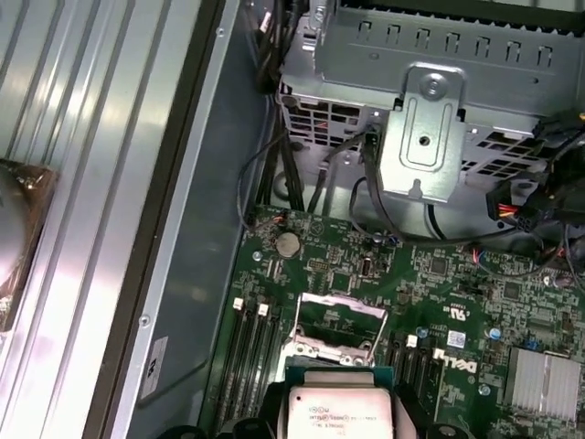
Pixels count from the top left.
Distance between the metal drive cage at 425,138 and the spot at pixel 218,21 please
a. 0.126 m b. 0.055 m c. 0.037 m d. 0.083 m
a
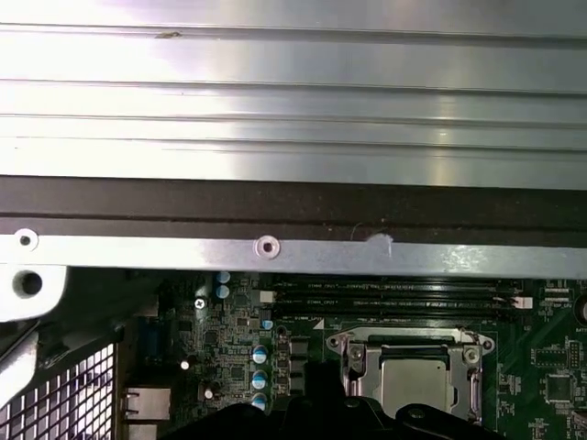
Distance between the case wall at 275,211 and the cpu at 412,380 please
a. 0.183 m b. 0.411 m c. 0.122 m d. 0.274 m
a
